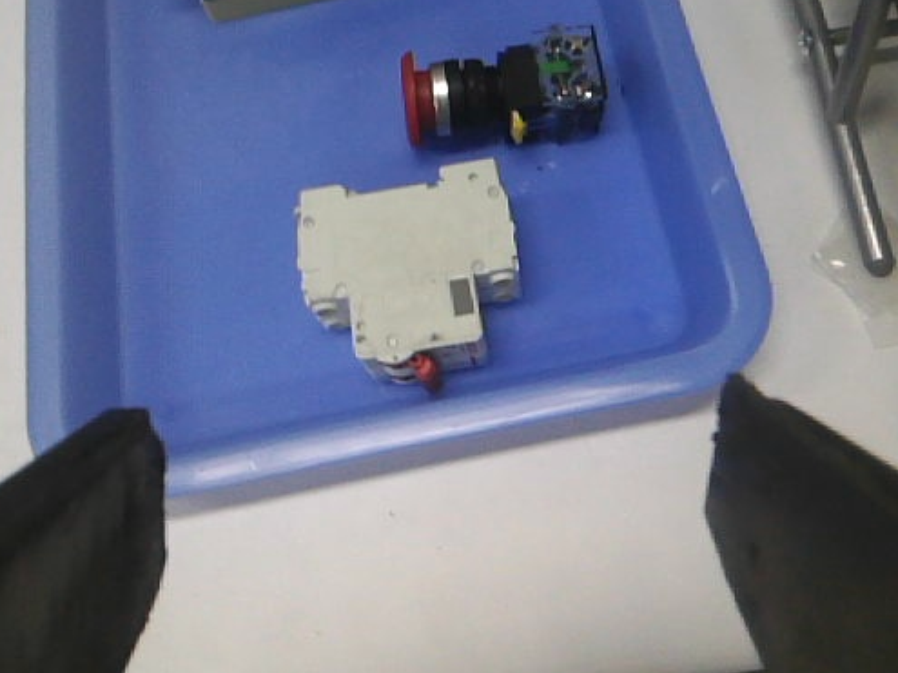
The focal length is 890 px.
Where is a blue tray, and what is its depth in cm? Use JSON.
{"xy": [184, 127], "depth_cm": 38.2}
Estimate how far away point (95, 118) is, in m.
0.378
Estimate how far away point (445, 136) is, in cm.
36.7
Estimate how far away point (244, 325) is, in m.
0.346
